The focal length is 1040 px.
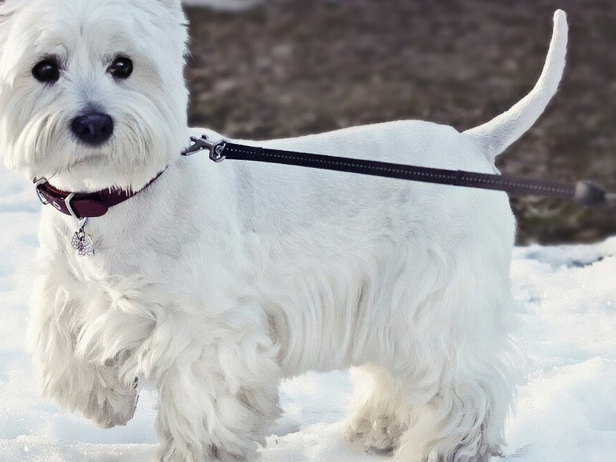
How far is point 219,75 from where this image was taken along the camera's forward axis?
26.7ft

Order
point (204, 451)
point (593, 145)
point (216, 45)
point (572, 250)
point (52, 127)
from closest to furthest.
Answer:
point (52, 127) → point (204, 451) → point (572, 250) → point (593, 145) → point (216, 45)

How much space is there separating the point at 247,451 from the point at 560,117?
500 centimetres

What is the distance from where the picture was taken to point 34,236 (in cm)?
499

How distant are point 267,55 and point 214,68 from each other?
75 cm

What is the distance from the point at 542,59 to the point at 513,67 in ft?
1.08

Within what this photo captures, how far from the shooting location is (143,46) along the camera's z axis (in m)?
2.66

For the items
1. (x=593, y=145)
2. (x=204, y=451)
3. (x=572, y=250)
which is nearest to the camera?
(x=204, y=451)

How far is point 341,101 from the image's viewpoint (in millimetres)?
7797

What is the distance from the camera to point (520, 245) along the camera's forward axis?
529cm

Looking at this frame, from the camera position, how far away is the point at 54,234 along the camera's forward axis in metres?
2.94

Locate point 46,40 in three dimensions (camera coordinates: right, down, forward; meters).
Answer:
(-0.66, -0.48, 2.58)

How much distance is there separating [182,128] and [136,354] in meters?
0.67

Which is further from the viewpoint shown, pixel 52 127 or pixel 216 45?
pixel 216 45

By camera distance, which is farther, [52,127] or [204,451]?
[204,451]

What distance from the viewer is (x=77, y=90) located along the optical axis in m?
2.58

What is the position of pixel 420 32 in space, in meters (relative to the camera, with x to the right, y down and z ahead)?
(1.04, -1.85, 9.69)

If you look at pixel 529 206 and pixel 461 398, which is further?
pixel 529 206

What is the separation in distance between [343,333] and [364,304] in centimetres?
11

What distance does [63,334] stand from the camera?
121 inches

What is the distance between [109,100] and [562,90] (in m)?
5.99

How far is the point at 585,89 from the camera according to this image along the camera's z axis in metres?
8.07

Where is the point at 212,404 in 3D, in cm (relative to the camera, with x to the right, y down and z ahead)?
(-27, 50, 298)
